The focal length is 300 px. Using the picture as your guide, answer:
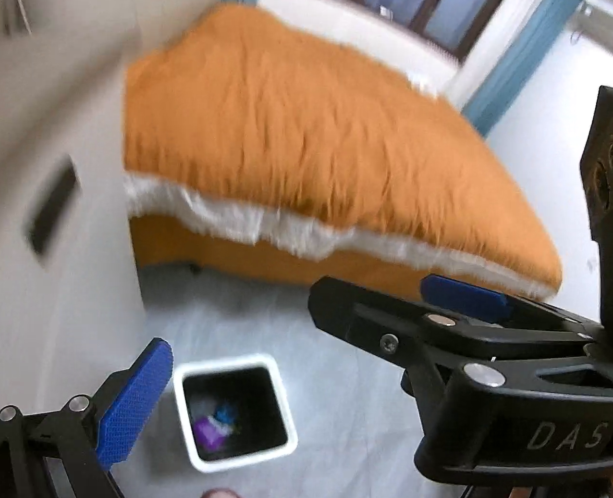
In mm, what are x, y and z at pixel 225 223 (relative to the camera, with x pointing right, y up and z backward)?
(-164, 52, -583)

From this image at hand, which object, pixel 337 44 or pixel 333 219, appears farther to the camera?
pixel 337 44

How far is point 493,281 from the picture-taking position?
3.066 ft

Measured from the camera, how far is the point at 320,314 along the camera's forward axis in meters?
0.09

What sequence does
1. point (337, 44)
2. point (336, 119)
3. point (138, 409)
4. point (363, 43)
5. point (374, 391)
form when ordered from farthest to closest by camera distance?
point (363, 43), point (337, 44), point (374, 391), point (336, 119), point (138, 409)

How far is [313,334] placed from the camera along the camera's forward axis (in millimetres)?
971

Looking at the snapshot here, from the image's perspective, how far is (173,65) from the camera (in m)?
0.66

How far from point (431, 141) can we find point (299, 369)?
985 mm

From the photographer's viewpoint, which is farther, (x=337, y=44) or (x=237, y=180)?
(x=337, y=44)

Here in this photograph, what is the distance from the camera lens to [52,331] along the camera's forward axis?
16.8 centimetres

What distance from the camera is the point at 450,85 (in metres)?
2.10

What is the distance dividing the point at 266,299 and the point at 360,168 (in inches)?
21.25

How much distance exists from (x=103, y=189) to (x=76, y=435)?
0.952 feet

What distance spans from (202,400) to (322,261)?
0.50 metres

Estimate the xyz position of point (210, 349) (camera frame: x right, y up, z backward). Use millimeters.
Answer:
(-284, -297, -809)

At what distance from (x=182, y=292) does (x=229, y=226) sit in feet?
1.38

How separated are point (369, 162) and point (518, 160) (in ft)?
6.66

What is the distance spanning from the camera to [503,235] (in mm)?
854

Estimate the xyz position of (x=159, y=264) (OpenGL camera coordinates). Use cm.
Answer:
(-49.1, -4.9, -90.4)

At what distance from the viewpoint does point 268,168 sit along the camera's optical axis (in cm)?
56.5

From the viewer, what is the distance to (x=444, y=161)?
3.215 feet

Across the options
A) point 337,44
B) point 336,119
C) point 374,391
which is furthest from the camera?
point 337,44

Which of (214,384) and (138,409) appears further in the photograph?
(214,384)
